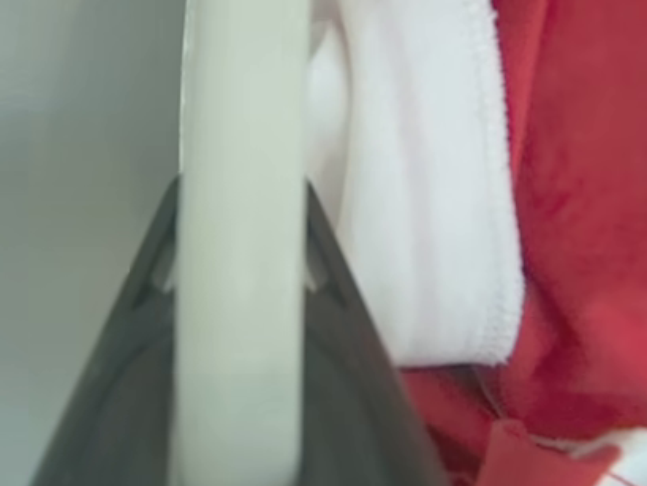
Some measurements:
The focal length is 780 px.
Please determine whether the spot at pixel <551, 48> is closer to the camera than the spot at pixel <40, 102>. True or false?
True.
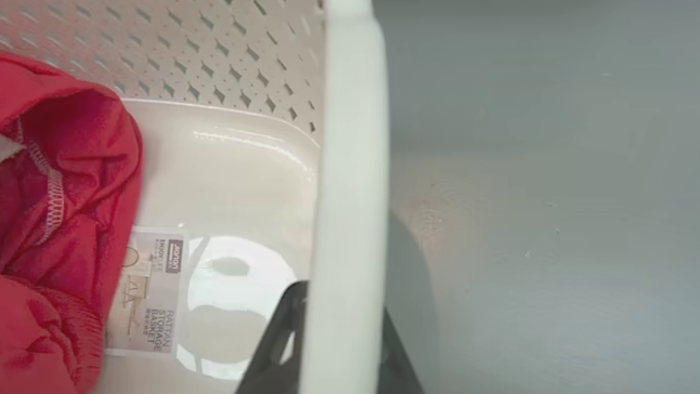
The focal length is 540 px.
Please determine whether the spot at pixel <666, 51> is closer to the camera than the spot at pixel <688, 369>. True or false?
False.
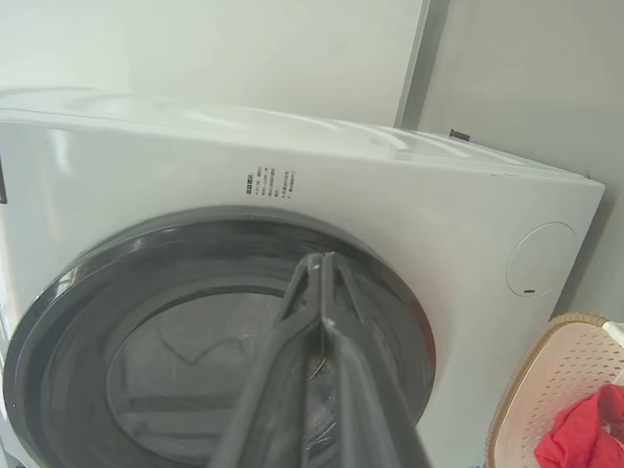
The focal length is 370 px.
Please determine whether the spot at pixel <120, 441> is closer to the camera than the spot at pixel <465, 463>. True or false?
True.
